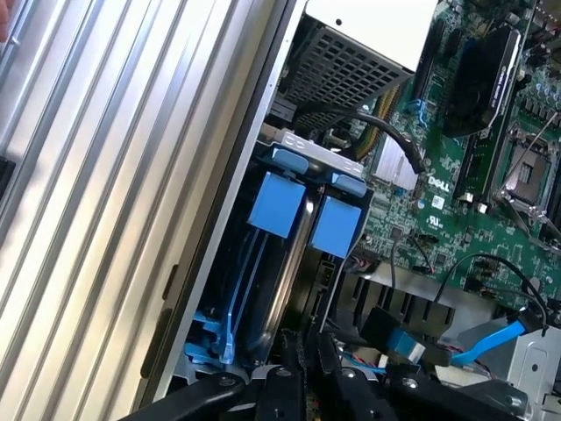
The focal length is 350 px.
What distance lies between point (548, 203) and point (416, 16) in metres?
0.33

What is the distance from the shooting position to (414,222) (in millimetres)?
342

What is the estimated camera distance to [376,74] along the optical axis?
18.4 centimetres

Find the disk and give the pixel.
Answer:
(292, 267)

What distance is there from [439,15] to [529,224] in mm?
246

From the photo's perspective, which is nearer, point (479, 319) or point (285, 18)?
point (285, 18)

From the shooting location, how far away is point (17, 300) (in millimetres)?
272

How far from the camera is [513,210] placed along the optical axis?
0.34 m

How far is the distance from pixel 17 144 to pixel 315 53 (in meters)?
0.25

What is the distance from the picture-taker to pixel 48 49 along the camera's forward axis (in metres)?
0.28

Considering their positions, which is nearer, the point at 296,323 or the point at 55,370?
the point at 296,323

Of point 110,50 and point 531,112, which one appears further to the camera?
point 531,112

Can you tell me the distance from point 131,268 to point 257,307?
16.5 centimetres

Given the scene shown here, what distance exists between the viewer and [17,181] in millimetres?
272

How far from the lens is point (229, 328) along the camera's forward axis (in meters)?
0.18

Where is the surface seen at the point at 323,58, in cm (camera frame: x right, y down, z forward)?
(2.3, -8.4, 18.5)

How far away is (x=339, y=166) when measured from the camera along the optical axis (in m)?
0.17

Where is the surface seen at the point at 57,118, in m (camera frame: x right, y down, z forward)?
(-0.182, -0.078, 0.280)
